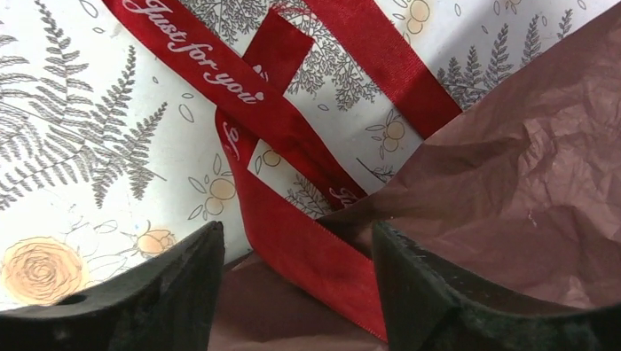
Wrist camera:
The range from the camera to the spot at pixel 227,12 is 6.9 inches.
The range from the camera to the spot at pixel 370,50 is 7.5 inches.
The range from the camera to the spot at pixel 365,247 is 6.3 inches.
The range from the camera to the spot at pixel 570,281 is 6.6 inches.
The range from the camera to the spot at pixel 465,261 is 6.5 inches.
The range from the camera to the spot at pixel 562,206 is 6.7 inches.
